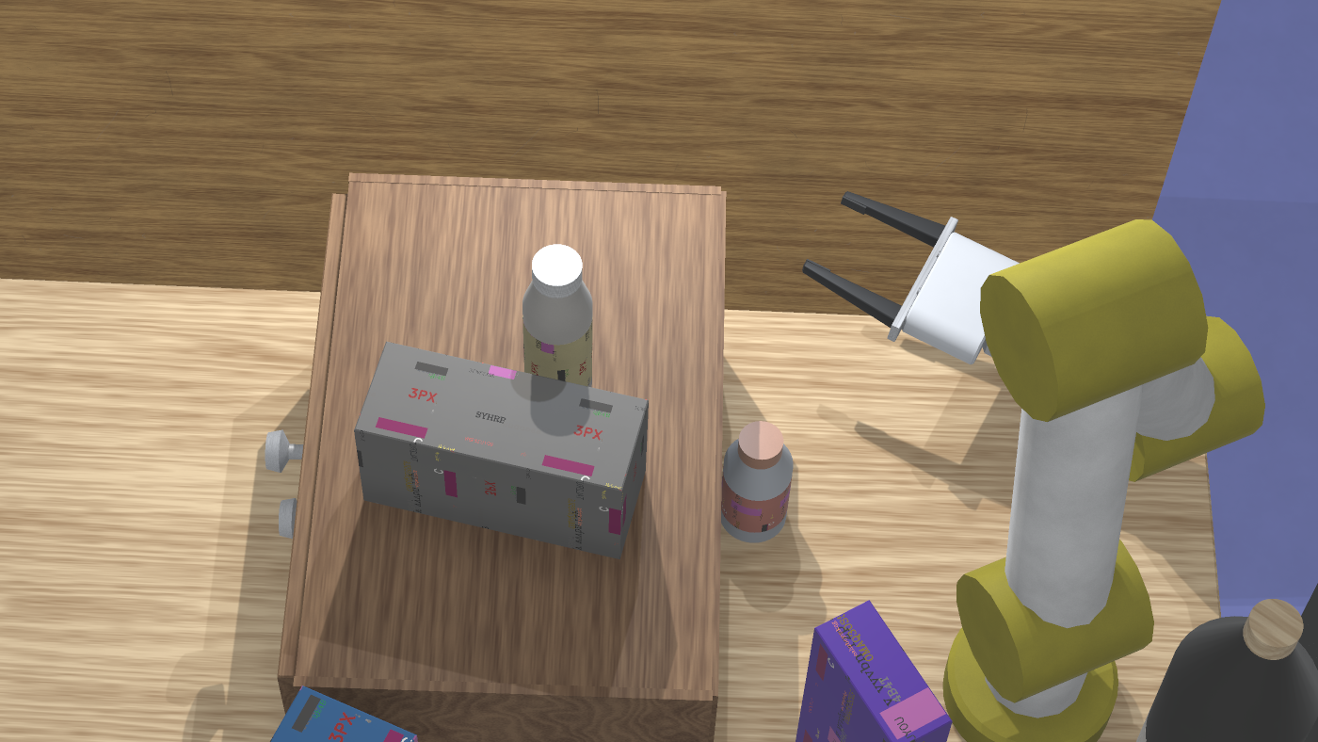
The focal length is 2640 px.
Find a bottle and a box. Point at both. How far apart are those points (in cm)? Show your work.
Bottle: pixel (756, 483), depth ~ 177.1 cm
Box: pixel (502, 449), depth ~ 155.5 cm
Difference in the image plane ~ 16.0 cm
Depth difference = 177.1 - 155.5 = 21.6 cm
Total distance = sqrt(difference in the image plane**2 + depth difference**2) = sqrt(16.0**2 + 21.6**2) = 26.9 cm
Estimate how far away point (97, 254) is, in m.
2.279
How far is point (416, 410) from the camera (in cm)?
156.8
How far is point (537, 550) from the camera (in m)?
1.617
